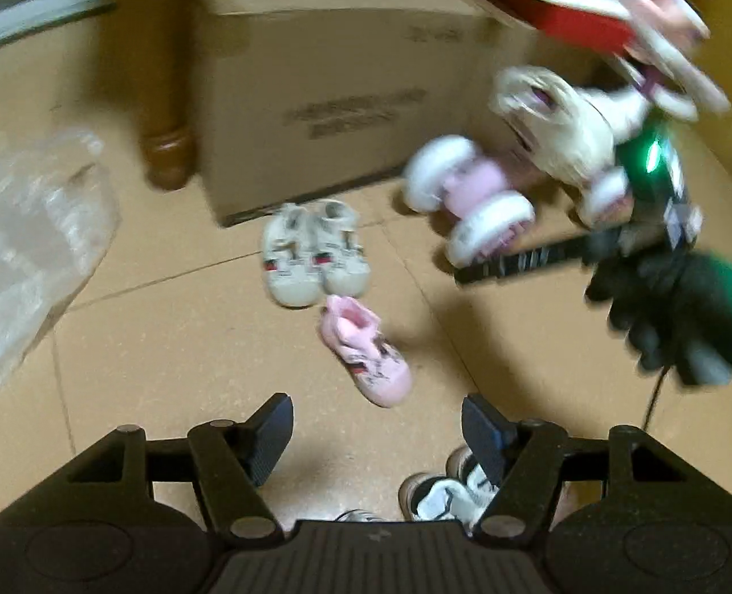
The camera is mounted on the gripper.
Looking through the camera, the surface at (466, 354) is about 0.55 meters away.
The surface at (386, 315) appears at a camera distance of 0.55 meters.
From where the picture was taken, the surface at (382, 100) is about 0.51 meters away.
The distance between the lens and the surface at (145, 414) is 0.42 meters.
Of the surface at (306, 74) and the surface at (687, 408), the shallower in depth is the surface at (306, 74).
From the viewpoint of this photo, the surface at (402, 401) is 0.50 meters away.
